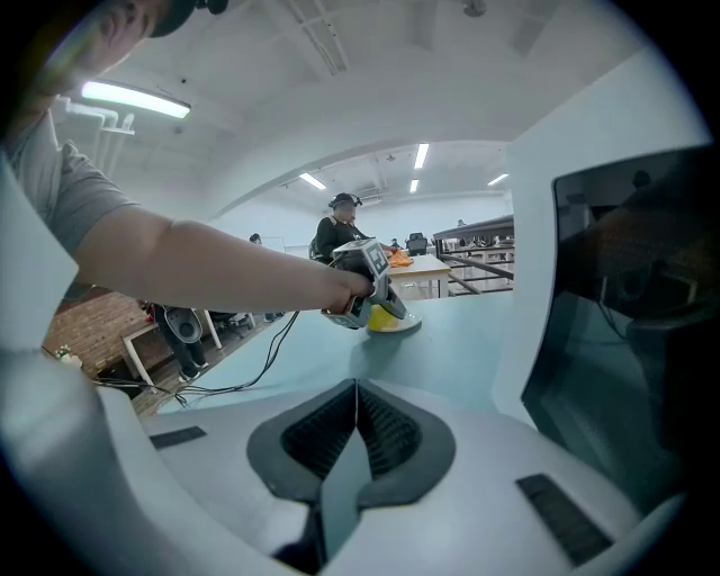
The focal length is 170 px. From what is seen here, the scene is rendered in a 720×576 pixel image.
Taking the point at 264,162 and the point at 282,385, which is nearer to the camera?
the point at 282,385

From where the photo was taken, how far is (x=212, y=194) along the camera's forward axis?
2125mm

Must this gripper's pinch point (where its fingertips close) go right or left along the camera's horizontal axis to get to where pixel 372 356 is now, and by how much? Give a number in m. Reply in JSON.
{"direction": "right", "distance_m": 0.031}

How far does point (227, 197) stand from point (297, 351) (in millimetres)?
3087

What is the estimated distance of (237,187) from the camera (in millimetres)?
2003

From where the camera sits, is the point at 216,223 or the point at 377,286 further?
the point at 216,223

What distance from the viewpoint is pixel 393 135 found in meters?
1.466

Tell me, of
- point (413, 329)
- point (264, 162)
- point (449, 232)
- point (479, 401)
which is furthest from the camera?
point (264, 162)

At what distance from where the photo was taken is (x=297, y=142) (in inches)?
65.09

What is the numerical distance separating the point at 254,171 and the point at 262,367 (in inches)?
108.20

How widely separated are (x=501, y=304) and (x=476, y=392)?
344 mm

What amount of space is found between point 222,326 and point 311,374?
134.06 inches

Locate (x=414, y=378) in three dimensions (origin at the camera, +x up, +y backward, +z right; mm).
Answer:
(-128, -231, 80)

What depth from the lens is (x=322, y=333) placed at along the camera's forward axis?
16.95 inches

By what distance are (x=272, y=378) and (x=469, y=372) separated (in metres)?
0.328

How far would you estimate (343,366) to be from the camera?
0.288 m

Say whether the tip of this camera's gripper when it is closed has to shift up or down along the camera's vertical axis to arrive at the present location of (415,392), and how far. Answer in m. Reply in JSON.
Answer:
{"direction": "down", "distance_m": 0.082}

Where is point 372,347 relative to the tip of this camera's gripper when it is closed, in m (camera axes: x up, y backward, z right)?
(-0.058, -0.229, 0.033)

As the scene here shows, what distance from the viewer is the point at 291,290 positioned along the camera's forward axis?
22.4 centimetres

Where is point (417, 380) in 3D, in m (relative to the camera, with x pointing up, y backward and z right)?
(-0.129, -0.225, 0.084)

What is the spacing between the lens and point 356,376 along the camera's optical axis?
258 mm

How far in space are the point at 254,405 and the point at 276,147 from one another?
8.976 ft

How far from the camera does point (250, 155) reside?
180.3 centimetres

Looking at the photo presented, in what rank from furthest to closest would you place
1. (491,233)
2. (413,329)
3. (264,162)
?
(264,162) > (491,233) > (413,329)

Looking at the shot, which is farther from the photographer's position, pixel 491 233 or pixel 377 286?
pixel 491 233

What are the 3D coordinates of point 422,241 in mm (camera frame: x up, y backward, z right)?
(1208, -3814, 1473)

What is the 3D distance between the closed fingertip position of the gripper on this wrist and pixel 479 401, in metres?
0.184
